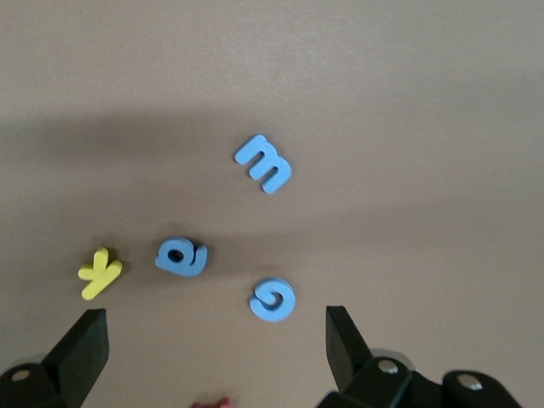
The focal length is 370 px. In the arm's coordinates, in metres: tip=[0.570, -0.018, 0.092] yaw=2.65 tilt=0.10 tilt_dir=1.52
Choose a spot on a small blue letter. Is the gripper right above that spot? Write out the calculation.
Small blue letter: pixel (256, 146)
Spot straight below the gripper: (217, 235)
Gap right in the picture ~ 0.026 m
Gap up in the picture ~ 0.063 m
Picture right, in the arm's axes = (cos(yaw), sin(yaw)) = (cos(2.65), sin(2.65)) = (-0.882, 0.472)
Picture up, in the arm's axes = (-sin(yaw), cos(yaw)) = (-0.472, -0.882)
Move = gap right * picture right + gap up * picture up = 0.026 * (-0.882, 0.472) + 0.063 * (-0.472, -0.882) = (-0.053, -0.043) m
New position = tip + move = (0.570, -0.018) + (-0.053, -0.043) = (0.517, -0.061) m
Length of the move = sqrt((-0.053)**2 + (-0.043)**2) = 0.068 m
Lined up (within 0.02 m)? 0.068 >= 0.02, so no
